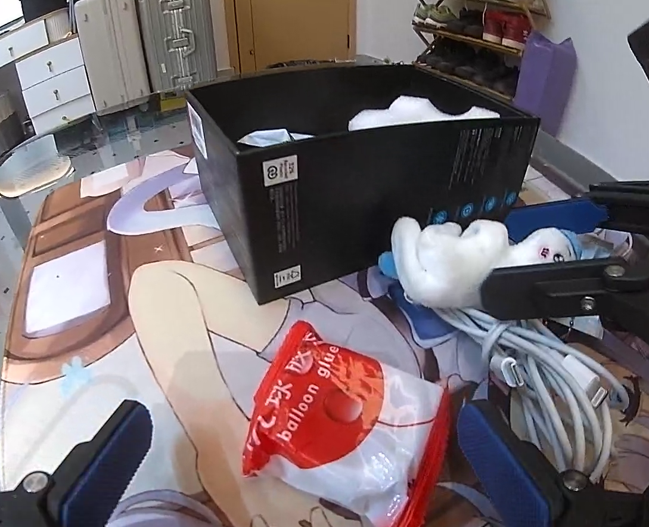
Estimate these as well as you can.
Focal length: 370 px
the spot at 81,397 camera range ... 123 millimetres.
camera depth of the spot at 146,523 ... 89 millimetres.
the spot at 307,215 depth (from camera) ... 144 millimetres.
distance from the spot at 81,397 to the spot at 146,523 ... 63 millimetres.
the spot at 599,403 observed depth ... 93 millimetres.
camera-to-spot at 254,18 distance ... 1972 millimetres.
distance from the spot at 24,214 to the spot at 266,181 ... 342 millimetres.
